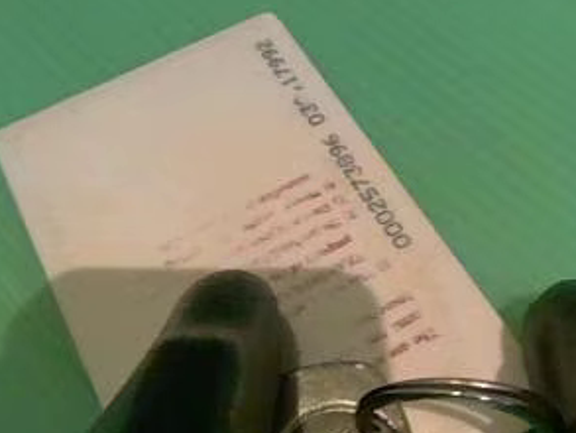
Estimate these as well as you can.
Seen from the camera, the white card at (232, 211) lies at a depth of 12.1 cm.
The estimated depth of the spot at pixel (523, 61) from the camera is 13.5 cm.
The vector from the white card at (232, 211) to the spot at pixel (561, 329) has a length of 5.1 cm.
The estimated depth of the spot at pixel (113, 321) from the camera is 11.4 cm.
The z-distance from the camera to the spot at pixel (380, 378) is 10.3 cm.
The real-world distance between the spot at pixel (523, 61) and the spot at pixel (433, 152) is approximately 2.5 cm.
